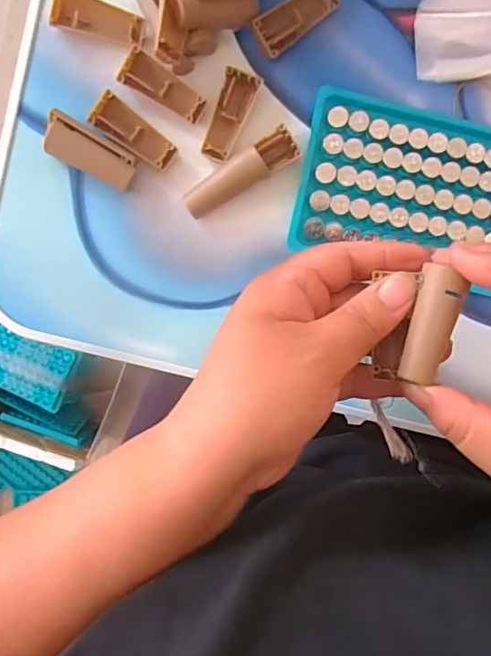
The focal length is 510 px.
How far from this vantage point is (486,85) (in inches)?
12.06

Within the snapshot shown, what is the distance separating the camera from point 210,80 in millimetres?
295

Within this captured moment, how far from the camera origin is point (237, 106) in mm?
292

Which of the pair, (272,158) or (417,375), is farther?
(272,158)

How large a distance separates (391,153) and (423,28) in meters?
0.07

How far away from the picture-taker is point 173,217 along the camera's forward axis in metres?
0.30

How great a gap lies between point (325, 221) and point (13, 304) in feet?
0.61

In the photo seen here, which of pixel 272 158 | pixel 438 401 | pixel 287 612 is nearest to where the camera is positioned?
pixel 287 612

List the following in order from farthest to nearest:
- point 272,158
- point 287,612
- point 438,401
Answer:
point 272,158, point 438,401, point 287,612

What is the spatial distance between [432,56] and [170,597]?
30.2 cm

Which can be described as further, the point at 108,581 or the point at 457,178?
the point at 457,178

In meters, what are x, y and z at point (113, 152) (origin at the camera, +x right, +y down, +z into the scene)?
(-0.072, -0.096, 0.282)

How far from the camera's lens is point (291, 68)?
0.981ft

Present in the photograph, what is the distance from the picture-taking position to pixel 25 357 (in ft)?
2.21

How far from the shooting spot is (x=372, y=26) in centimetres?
30.1

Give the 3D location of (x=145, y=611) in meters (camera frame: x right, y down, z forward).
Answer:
(-0.038, 0.107, 0.191)

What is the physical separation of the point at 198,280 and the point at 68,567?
16.3cm

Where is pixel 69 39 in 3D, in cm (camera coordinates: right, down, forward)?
(-9.8, -16.1, 29.0)

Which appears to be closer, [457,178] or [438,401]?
[438,401]

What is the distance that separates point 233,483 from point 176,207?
167 mm

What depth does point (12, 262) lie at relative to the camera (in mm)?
295

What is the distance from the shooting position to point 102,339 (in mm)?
300

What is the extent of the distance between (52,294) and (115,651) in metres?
0.19
